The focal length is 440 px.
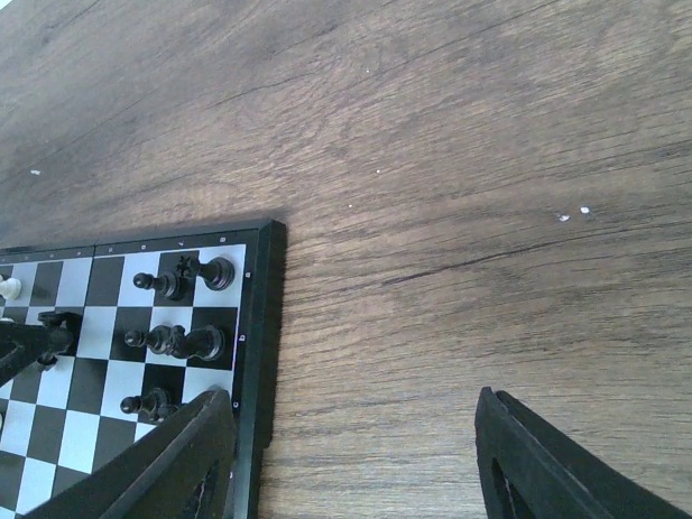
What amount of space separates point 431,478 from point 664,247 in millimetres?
127

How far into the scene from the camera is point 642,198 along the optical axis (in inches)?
6.50

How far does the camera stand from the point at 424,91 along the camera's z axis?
0.716 feet

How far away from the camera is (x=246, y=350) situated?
0.214 m

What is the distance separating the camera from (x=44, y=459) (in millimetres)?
266

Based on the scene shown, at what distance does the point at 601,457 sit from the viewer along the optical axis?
15.4cm

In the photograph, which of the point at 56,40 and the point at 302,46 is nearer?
the point at 302,46

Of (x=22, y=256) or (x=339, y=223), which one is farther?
(x=22, y=256)

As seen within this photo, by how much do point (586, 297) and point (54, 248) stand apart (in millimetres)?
333

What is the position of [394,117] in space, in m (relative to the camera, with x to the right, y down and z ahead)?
(0.025, -0.073, 0.223)

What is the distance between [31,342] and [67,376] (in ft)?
0.138

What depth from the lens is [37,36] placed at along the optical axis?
429mm

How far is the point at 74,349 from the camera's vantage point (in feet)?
0.900

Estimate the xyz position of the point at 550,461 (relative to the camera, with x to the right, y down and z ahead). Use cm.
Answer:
(3.0, 2.9, 6.3)

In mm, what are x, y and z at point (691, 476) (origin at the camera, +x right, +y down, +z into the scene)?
(114, 72, 143)

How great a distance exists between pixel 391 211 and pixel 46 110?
0.360 meters

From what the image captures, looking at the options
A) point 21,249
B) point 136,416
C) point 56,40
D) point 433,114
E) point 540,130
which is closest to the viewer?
point 540,130

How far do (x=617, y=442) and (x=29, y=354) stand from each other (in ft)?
0.932

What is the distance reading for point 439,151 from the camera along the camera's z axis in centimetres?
20.8

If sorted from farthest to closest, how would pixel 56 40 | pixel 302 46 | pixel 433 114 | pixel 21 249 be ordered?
pixel 56 40 → pixel 21 249 → pixel 302 46 → pixel 433 114

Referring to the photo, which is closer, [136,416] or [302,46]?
[136,416]

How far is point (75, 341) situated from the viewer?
0.276 meters

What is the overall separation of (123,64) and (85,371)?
0.241 meters
